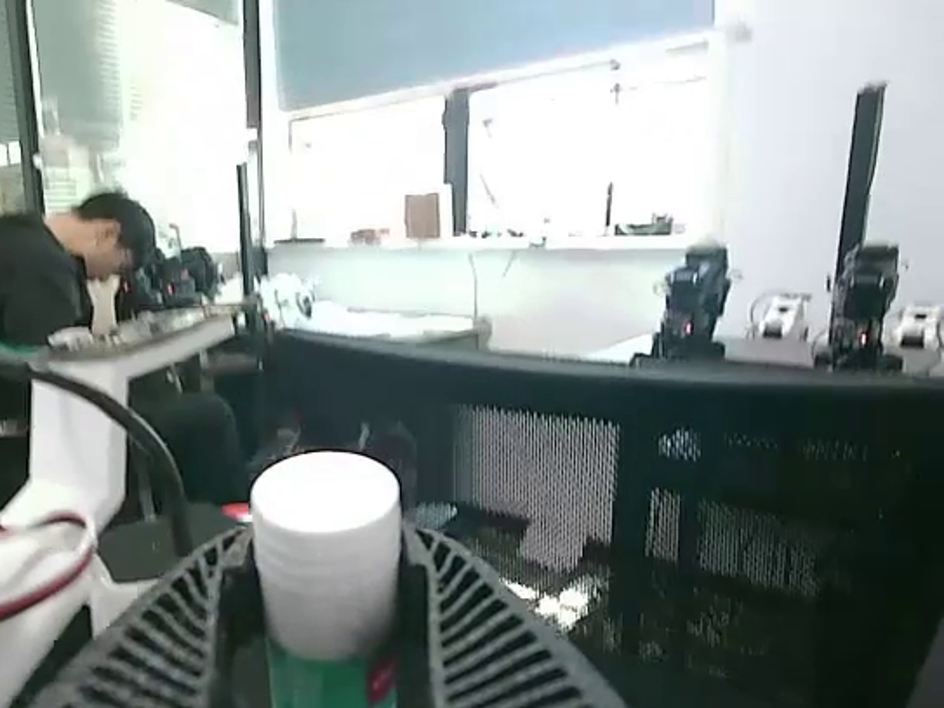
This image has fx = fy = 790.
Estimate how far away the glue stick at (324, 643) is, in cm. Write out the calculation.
Physical span: about 1.8 cm
Edge pixels: (268, 643), (390, 643)
Span in the image = 390 - 268 = 122 px
Depth = focal length * physical span / span in the image = 790 * 1.8 / 122 = 11.7 cm
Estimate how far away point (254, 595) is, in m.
0.115
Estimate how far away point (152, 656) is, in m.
0.091
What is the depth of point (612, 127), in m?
2.052
